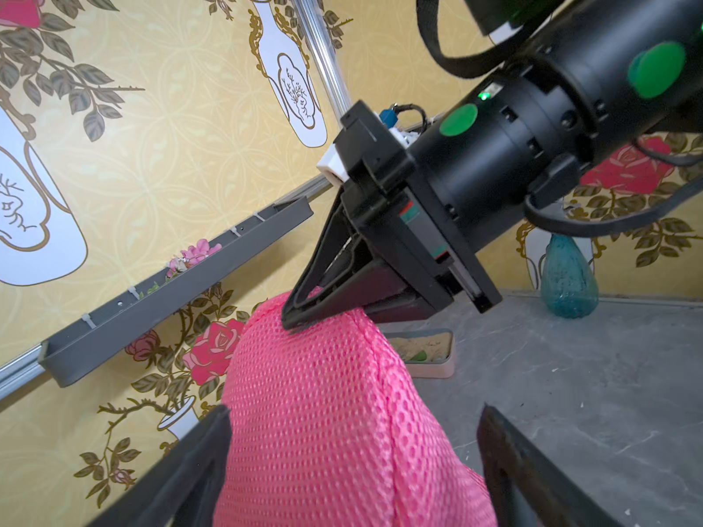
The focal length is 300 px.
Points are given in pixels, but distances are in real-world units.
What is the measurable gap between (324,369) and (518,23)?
15.6 centimetres

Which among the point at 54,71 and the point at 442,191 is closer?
the point at 442,191

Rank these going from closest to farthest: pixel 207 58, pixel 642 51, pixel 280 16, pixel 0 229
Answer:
pixel 642 51, pixel 0 229, pixel 207 58, pixel 280 16

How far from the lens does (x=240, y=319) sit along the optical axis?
607 mm

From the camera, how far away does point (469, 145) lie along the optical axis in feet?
0.372

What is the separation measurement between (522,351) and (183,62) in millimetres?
821

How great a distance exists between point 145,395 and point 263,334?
1.506 ft

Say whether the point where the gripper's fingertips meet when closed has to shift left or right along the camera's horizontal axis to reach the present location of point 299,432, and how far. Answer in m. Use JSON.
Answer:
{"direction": "left", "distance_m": 0.022}

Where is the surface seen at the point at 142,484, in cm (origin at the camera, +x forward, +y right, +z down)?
(6.4, -4.5, 4.5)

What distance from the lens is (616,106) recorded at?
10.3 cm

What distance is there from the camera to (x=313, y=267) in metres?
0.160

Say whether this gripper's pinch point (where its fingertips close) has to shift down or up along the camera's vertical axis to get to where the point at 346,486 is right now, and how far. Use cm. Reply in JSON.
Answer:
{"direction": "down", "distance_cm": 2.9}

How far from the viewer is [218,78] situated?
1.910 feet

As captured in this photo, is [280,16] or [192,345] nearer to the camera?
[192,345]

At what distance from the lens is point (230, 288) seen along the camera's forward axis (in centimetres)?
59.3

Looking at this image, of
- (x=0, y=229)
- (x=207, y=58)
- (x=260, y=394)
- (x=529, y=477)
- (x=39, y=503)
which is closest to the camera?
(x=529, y=477)

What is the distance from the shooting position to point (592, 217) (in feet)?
1.955

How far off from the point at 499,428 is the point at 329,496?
0.070 meters

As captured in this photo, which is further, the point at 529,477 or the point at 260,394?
the point at 260,394

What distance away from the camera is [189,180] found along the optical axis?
21.37 inches

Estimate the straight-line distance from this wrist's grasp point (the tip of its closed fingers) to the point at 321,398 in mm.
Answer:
38

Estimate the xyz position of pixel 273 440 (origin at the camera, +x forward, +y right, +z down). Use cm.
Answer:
(14.0, -3.7, 7.7)

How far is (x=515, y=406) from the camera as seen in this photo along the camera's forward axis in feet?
1.620

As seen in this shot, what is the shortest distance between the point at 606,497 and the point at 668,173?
486 millimetres

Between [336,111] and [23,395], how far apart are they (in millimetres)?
800

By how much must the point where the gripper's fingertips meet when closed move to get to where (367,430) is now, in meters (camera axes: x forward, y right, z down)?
(0.016, 0.007, 0.011)

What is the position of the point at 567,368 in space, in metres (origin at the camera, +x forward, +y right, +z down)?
(0.510, 0.368, 0.167)
